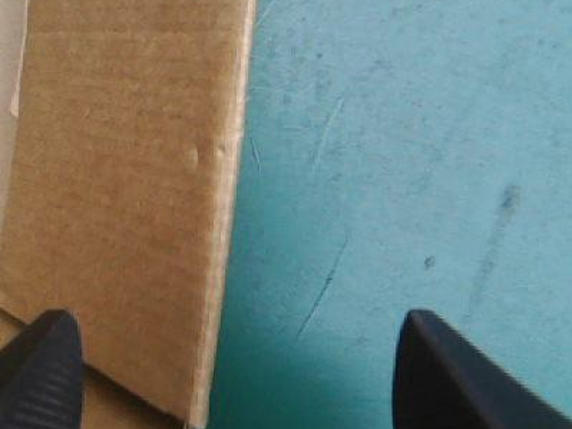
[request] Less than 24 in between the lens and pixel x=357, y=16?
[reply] yes
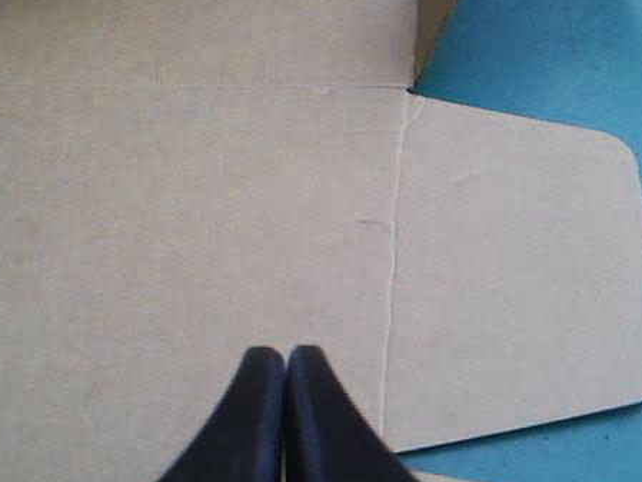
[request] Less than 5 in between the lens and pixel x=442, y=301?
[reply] no
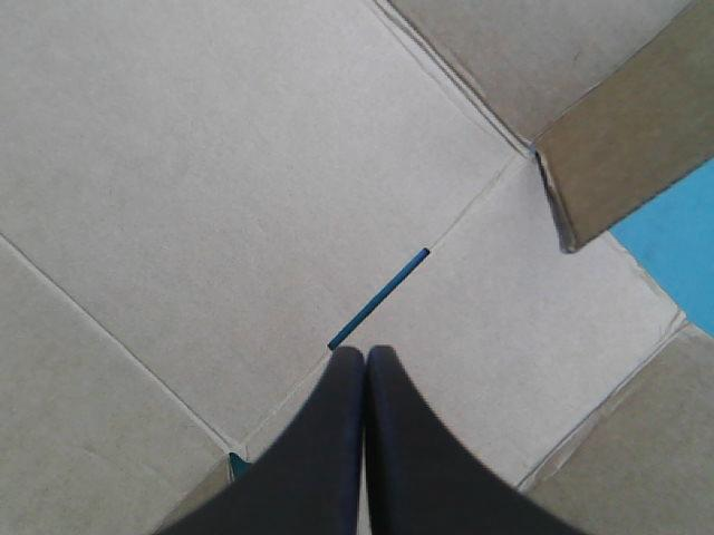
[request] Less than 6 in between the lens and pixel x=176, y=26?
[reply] no
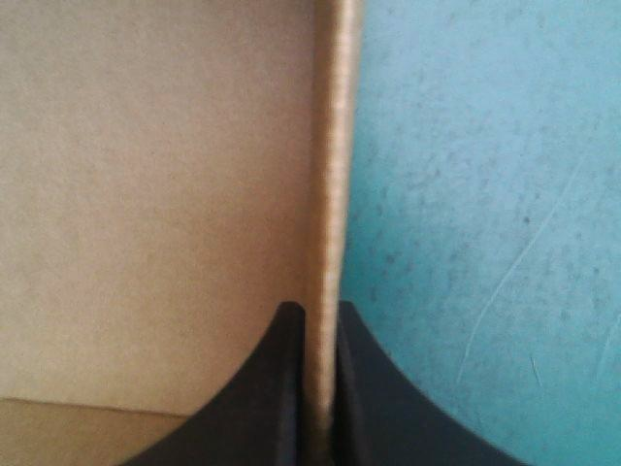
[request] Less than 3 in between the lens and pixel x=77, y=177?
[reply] no
